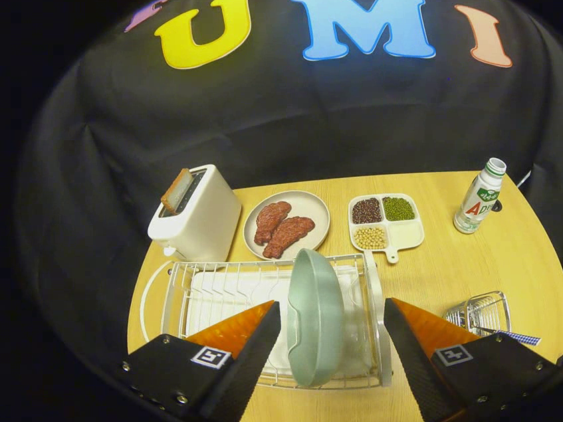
farther of the spot at pixel <407, 164> and the spot at pixel <156, 230>	spot at pixel <407, 164>
the spot at pixel <202, 317> z distance from camera (mm)	388
line length the spot at pixel <157, 263> to the spot at pixel <156, 230> (mm)	262
the spot at pixel <157, 263> depth (mm)	562
the spot at pixel <157, 197> vs the spot at pixel <370, 147> farther	spot at pixel <157, 197>
the spot at pixel <458, 193> depth (from camera) (mm)	423
